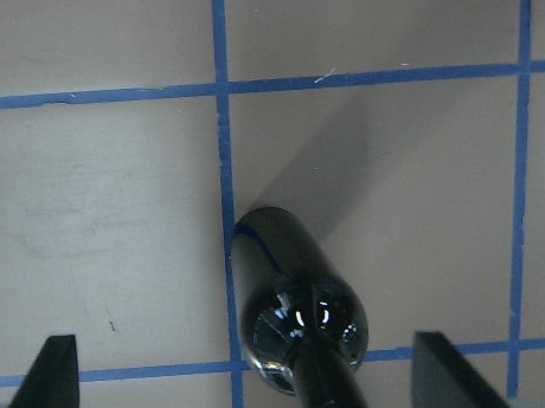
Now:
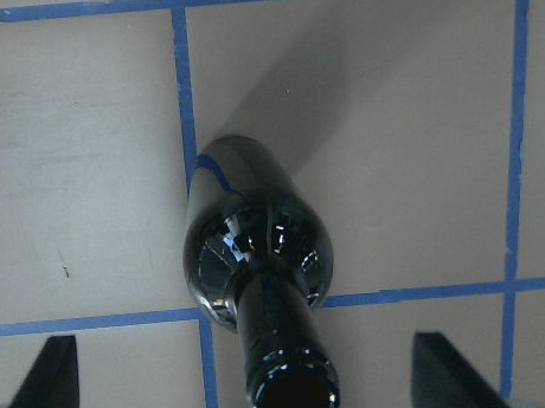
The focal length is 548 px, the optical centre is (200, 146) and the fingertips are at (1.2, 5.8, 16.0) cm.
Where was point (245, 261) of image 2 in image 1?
[299, 337]
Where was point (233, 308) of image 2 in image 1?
[289, 374]
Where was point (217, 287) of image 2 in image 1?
[272, 354]
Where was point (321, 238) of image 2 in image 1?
[358, 311]
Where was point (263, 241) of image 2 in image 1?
[311, 317]
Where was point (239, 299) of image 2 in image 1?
[295, 368]
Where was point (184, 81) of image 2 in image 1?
[225, 158]
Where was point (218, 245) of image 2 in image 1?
[271, 317]
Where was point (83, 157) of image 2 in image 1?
[133, 223]
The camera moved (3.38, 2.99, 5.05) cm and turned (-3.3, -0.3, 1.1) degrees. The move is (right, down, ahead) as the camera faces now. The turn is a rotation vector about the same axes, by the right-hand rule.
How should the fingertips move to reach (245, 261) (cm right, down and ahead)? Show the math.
Match in image 1: (299, 337)
Lens distortion: small
Corrected for the turn = (299, 337) rotated by (3.3, 0.3, -1.1) degrees = (303, 301)
Disparity in x = 303 − 245 = 58 px
Pixels from centre = 303 − 200 = 103 px
Depth = (focal length × move right − pixels from centre × move ahead) ÷ disparity = (548 × 3.38 − 103 × 5.05) ÷ 58 = (1852.24 − 520.15) ÷ 58 = 1332.09 ÷ 58 = 23.0 cm
Right of the camera = (x − centre x) × depth ÷ focal length = (245 − 200) × 23.0 ÷ 548 = 1.9 cm
Down from the camera = (y − centre y) × depth ÷ focal length = (261 − 146) × 23.0 ÷ 548 = 4.8 cm
From the fingertips = (right, down, depth) − fingertips = (1.9, 4.8, 23.0) − (1.2, 5.8, 16.0) = (0.7, -1.0, 7.0) cm
Between the fingers? no
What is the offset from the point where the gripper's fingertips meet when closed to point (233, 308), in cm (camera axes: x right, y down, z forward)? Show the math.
Match in image 1: (289, 374)
Lens distortion: small
Corrected for the turn = (289, 374) rotated by (3.3, 0.3, -1.1) degrees = (294, 336)
Disparity in x = 294 − 233 = 61 px
Pixels from centre = 294 − 200 = 94 px
Depth = (focal length × move right − pixels from centre × move ahead) ÷ disparity = (548 × 3.38 − 94 × 5.05) ÷ 61 = (1852.24 − 474.7) ÷ 61 = 1377.54 ÷ 61 = 22.6 cm
Right of the camera = (x − centre x) × depth ÷ focal length = (233 − 200) × 22.6 ÷ 548 = 1.4 cm
Down from the camera = (y − centre y) × depth ÷ focal length = (308 − 146) × 22.6 ÷ 548 = 6.7 cm
From the fingertips = (right, down, depth) − fingertips = (1.4, 6.7, 22.6) − (1.2, 5.8, 16.0) = (0.2, 0.9, 6.6) cm
Between the fingers? no
